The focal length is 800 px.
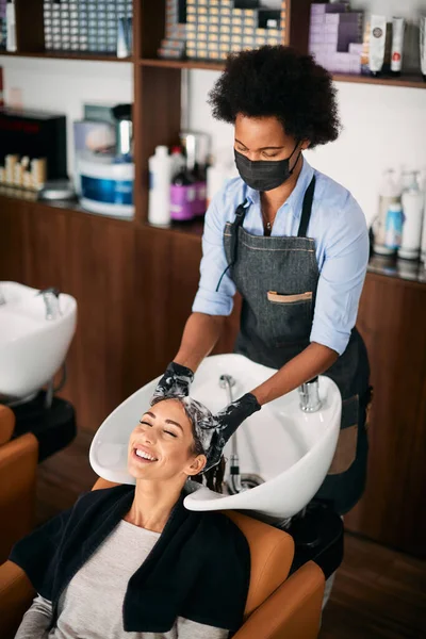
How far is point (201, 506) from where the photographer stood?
142 centimetres

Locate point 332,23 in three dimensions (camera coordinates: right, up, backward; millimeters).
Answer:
(340, 839, -2283)

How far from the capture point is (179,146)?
9.37 ft

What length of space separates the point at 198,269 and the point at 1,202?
3.21 ft

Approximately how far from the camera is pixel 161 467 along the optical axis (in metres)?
1.50

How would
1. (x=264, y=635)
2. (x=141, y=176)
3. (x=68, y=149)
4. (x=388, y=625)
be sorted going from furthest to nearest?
(x=68, y=149)
(x=141, y=176)
(x=388, y=625)
(x=264, y=635)

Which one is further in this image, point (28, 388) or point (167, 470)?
point (28, 388)

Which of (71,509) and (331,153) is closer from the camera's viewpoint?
(71,509)

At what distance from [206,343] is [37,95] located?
1.85 m

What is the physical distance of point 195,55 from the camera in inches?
102

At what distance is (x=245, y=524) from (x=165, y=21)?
178 cm

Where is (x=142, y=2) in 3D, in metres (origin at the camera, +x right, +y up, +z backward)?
(-0.22, 1.00, -2.53)

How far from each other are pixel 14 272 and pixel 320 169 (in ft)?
4.45

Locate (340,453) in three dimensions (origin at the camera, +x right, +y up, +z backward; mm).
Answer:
(305, -321, -1928)

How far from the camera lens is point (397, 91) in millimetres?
2387

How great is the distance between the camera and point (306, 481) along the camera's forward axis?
1.53 meters

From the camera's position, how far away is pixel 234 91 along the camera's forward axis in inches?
63.9

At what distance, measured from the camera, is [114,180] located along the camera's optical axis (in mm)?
2846

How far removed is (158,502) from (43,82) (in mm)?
2236

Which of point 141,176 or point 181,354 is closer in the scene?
point 181,354

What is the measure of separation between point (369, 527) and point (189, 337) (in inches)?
43.1

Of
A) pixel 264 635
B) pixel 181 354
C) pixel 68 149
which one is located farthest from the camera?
pixel 68 149

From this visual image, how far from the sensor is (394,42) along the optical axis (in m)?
2.20
